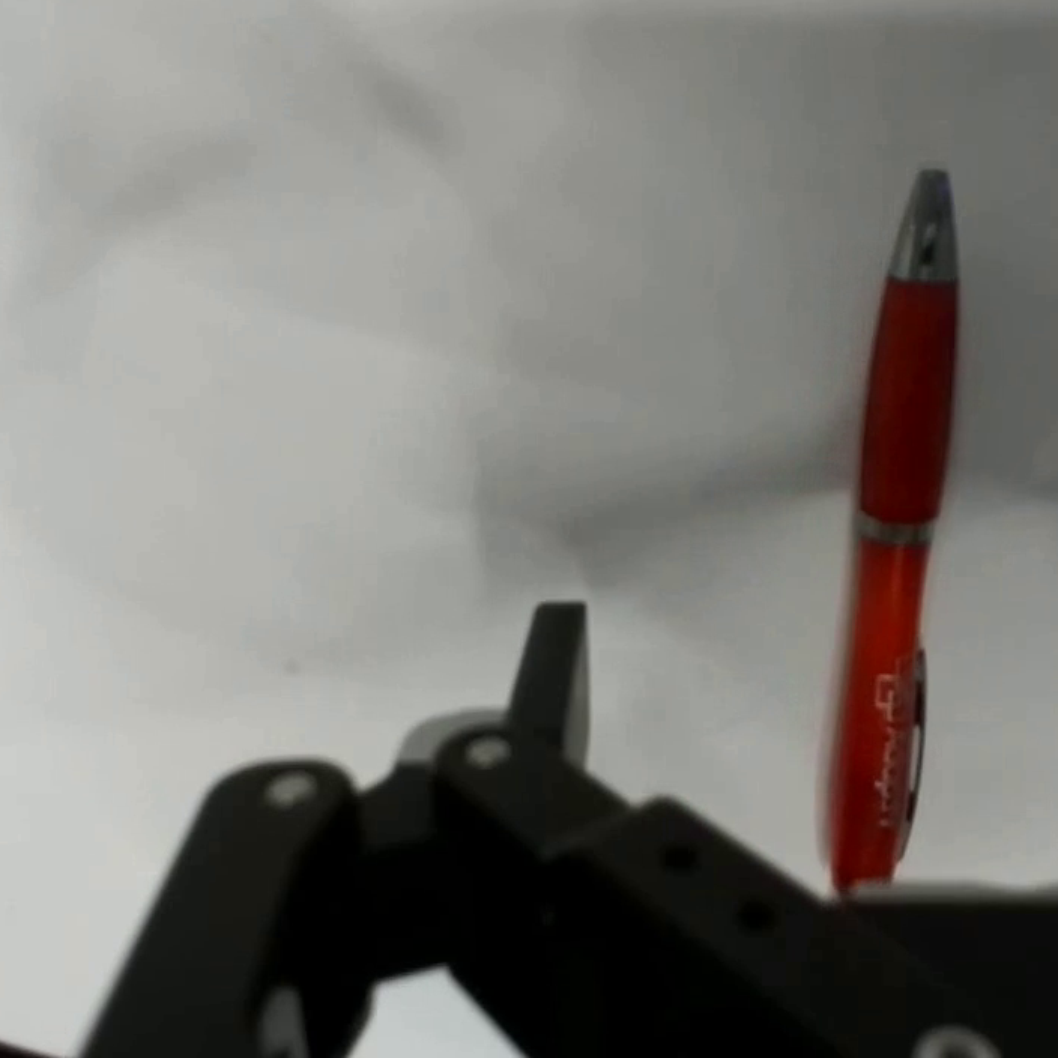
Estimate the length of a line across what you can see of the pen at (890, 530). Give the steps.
Physical span ≈ 1.2 cm
Edge pixels: (855, 527), (930, 534)
Apparent span = √((930 − 855)² + (534 − 527)²) = 75 px
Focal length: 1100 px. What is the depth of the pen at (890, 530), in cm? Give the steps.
Distance from the camera = focal length × physical span ÷ apparent span = 1100 × 1.2 ÷ 75 = 17.6 cm
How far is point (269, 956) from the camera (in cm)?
8.6
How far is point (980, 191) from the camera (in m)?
0.165
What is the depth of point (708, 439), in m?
0.180
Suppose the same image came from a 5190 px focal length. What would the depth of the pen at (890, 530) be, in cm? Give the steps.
Distance from the camera = focal length × physical span ÷ apparent span = 5190 × 1.2 ÷ 75 = 83.0 cm
